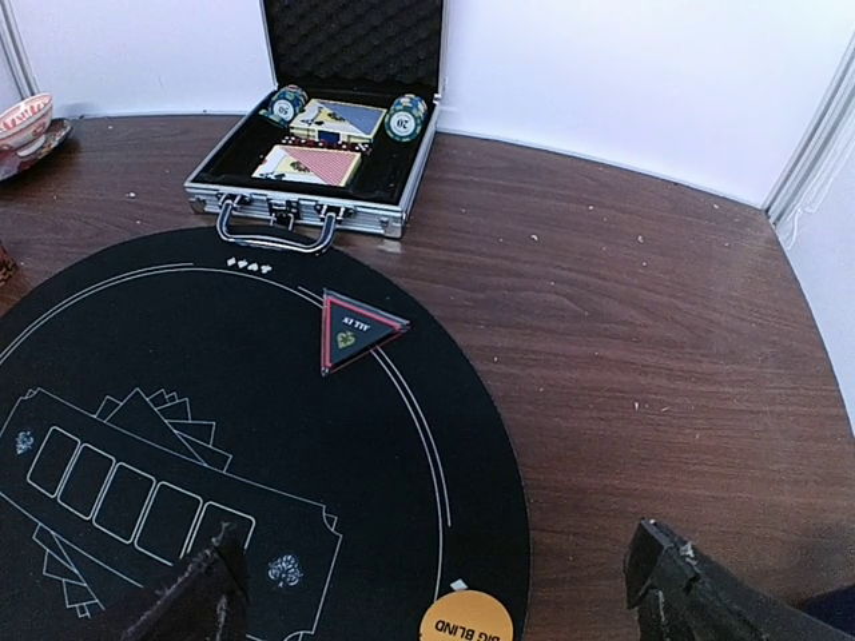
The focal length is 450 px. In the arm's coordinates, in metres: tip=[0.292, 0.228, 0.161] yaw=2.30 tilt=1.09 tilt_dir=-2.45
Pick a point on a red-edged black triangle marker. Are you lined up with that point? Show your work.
Red-edged black triangle marker: pixel (354, 326)
Where the gripper would land if lowered vertically: (424, 597)
Gap right in the picture ≈ -0.047 m
Gap up in the picture ≈ 0.172 m
Picture right, in the arm's axes = (cos(yaw), sin(yaw)) = (cos(2.30), sin(2.30)) = (-0.666, 0.746)
Picture up, in the arm's axes = (-sin(yaw), cos(yaw)) = (-0.746, -0.666)
Move = gap right × picture right + gap up × picture up = -0.047 × (-0.666, 0.746) + 0.172 × (-0.746, -0.666) = (-0.097, -0.150) m
Goal = tip + move = (0.292, 0.228) + (-0.097, -0.150) = (0.195, 0.078) m
Length of the move = √((-0.097)² + (-0.150)²) = 0.179 m
Lined up (within 0.02 m)? 0.179 ≥ 0.02, so no
